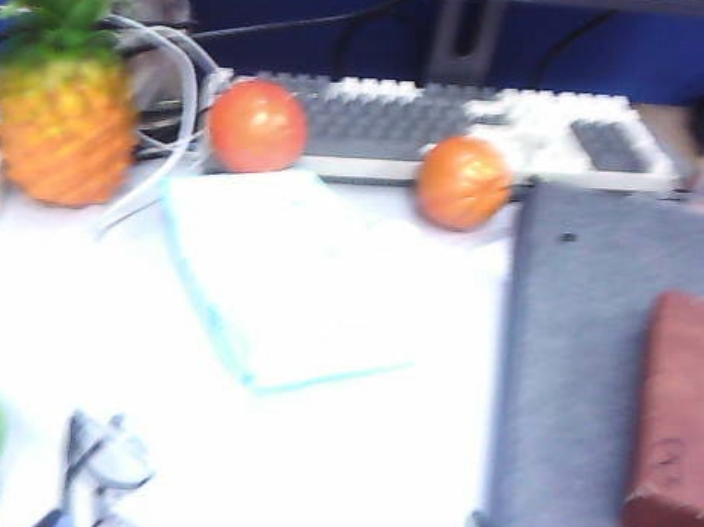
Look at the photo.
**Question:** Distance of the white table seen at x=333, y=487 from the lens (cm)? No need to be exact. Just the number.
**Answer:** 36

**Question:** In this image, is the spot at x=516, y=110 over 28 cm away from the camera? Return a boolean.
**Answer:** True

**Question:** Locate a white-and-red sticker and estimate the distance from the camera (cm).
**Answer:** White-and-red sticker not found.

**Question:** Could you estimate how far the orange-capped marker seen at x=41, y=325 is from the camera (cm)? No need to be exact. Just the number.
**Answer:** Orange-capped marker not found.

